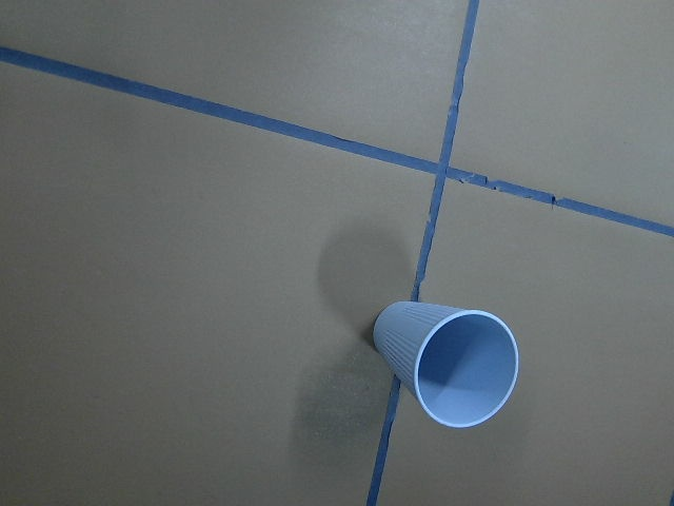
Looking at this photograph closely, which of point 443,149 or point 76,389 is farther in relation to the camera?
point 443,149

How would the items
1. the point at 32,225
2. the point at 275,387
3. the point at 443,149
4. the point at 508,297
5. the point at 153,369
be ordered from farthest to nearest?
the point at 508,297
the point at 443,149
the point at 275,387
the point at 153,369
the point at 32,225

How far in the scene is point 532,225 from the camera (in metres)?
0.474

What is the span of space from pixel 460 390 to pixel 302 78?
27.6 cm

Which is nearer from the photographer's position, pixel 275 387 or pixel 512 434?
pixel 275 387

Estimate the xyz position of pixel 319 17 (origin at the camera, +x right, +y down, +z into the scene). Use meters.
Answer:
(-0.014, -0.189, 0.389)

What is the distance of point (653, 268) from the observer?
530 mm

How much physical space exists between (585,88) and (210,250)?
0.388 metres

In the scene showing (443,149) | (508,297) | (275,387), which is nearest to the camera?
(275,387)

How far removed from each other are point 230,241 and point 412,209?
160mm

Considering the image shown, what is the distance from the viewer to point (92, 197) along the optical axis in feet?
1.148

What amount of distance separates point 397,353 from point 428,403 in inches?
1.71

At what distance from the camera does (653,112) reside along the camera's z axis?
508 mm

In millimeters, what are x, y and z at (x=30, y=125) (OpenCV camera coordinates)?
(-210, -89, 334)

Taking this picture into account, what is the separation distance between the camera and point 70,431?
360mm

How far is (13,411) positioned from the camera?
0.347 m

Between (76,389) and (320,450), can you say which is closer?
(76,389)

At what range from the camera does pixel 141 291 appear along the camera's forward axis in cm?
36.7

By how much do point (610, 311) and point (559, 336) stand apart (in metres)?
0.069

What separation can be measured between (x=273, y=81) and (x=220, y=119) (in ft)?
0.168

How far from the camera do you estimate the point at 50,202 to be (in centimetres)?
34.2

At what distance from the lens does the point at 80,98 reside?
342mm

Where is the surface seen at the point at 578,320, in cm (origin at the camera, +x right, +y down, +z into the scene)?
(24.8, 6.7, 50.4)
